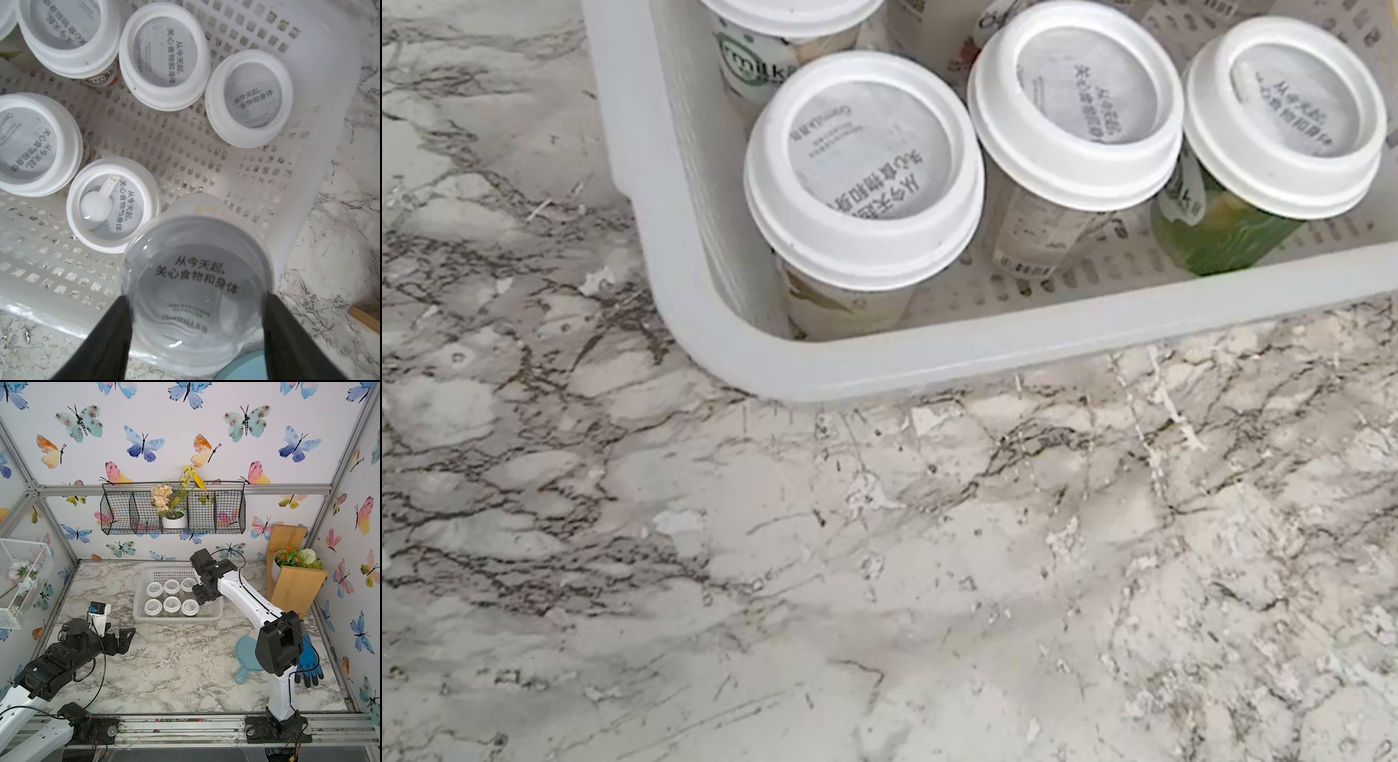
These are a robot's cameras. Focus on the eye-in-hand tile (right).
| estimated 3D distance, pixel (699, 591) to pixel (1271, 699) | 18 centimetres |
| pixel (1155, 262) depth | 39 centimetres |
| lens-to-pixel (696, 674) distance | 31 centimetres |
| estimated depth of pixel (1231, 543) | 35 centimetres |
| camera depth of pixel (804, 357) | 24 centimetres |
